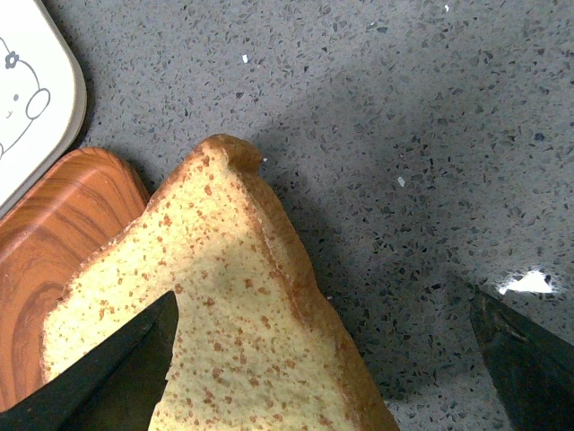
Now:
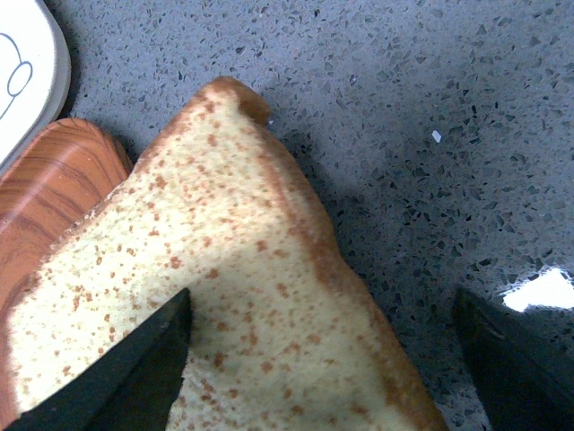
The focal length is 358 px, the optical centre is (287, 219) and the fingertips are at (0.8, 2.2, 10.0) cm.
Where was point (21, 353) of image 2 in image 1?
[54, 351]
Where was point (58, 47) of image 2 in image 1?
[77, 81]
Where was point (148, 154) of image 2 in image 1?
[157, 197]
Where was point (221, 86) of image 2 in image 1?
[215, 144]
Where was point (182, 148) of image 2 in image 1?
[184, 194]
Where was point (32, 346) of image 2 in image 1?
[64, 346]
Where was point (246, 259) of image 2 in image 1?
[236, 293]
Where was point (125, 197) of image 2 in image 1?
[139, 230]
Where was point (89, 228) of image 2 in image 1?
[112, 253]
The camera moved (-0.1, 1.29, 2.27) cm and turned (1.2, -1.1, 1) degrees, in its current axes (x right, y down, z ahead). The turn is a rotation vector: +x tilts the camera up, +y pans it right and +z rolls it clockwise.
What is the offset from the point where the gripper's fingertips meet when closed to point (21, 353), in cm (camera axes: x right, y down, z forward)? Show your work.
Match in image 1: (54, 351)
Lens distortion: small
With the camera's turn undone = (54, 351) rotated by (-1.2, 1.1, -1) degrees = (64, 362)
Shift in x = 64 − 21 = 43 px
Pixels from centre = 64 − 287 = -223 px
Depth = (focal length × move right − pixels from centre × move ahead) / shift = (358 × (-0.1) − (-223) × 2.27) / 43 = (-35.8 − (-506.21)) / 43 = 470.41 / 43 = 10.9 cm
Right of the camera = (x − centre x) × depth / focal length = (21 − 287) × 10.9 / 358 = -8.1 cm
Down from the camera = (y − centre y) × depth / focal length = (353 − 219) × 10.9 / 358 = 4.1 cm
From the fingertips = (right, down, depth) − fingertips = (-8.1, 4.1, 10.9) − (0.8, 2.2, 10.0) = (-8.9, 1.9, 0.9) cm
Between the fingers? no
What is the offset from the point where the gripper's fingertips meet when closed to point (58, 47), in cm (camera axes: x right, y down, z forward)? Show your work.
Match in image 1: (77, 81)
Lens distortion: small
With the camera's turn undone = (77, 81) rotated by (-1.2, 1.1, -1) degrees = (85, 95)
Shift in y = 95 − 47 = 48 px
Pixels from centre = 95 − 219 = -124 px
Depth = (focal length × move down − pixels from centre × move ahead) / shift = (358 × 1.29 − (-124) × 2.27) / 48 = (461.82 − (-281.48)) / 48 = 743.3 / 48 = 15.5 cm
Right of the camera ≈ -10.0 cm
Down from the camera ≈ -7.6 cm
From the fingertips = (right, down, depth) − fingertips = (-10.0, -7.6, 15.5) − (0.8, 2.2, 10.0) = (-10.8, -9.8, 5.5) cm
Between the fingers? no
